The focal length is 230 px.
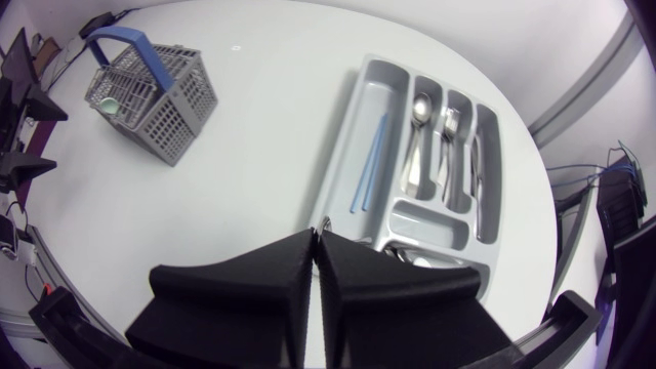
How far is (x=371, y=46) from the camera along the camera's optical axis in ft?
1.52

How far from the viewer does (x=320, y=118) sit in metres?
0.37

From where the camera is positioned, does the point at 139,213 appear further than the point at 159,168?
No

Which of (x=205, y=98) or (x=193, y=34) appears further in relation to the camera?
(x=193, y=34)

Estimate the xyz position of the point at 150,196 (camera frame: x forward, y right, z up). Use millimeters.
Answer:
(305, -272, -38)

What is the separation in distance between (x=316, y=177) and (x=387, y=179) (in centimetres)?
10.1

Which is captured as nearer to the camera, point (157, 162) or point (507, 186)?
point (157, 162)

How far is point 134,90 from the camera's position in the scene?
0.764 ft

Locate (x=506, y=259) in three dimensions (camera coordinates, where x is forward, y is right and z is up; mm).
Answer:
(293, 336, -156)

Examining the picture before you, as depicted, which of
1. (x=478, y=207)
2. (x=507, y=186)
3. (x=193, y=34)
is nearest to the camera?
(x=478, y=207)

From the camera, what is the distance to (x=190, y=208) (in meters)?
0.30

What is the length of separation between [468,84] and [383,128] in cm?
30.1

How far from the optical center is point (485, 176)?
0.34 meters

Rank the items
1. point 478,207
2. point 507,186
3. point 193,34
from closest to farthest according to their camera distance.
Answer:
point 478,207 → point 507,186 → point 193,34

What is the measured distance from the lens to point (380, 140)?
1.180 feet

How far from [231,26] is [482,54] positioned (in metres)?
0.72

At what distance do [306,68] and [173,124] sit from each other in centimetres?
26.6

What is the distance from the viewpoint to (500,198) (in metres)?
0.29

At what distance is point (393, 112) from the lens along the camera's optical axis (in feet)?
1.27

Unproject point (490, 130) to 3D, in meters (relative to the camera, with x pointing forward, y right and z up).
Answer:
(0.355, 0.331, 0.081)

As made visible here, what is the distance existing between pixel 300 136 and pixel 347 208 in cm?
13.2

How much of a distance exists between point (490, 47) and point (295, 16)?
56.8cm

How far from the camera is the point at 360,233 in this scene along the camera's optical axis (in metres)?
0.31
